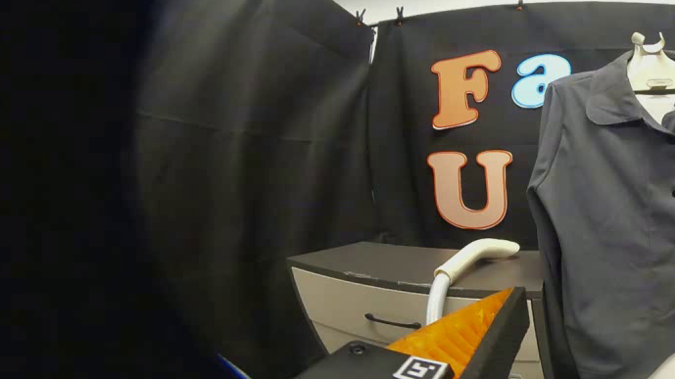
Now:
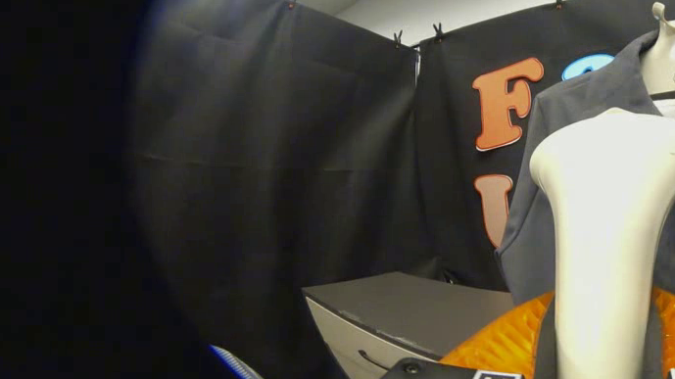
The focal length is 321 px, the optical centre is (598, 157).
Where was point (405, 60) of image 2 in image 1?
[361, 37]
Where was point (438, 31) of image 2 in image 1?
[399, 14]
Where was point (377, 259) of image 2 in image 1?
[335, 229]
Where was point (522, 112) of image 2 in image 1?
[480, 96]
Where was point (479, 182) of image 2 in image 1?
[432, 158]
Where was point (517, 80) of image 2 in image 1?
[476, 69]
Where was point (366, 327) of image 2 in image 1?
[382, 275]
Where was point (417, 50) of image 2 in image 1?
[374, 29]
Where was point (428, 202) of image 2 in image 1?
[378, 176]
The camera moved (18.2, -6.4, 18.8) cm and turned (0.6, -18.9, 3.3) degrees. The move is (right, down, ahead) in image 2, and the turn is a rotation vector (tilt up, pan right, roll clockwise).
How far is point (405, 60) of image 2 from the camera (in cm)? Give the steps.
In image 1: (361, 37)
Lens distortion: too large to triangulate
Depth ≈ 121.0 cm
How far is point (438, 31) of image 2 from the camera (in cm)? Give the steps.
In image 1: (399, 14)
Lens distortion: too large to triangulate
Depth ≈ 126.2 cm
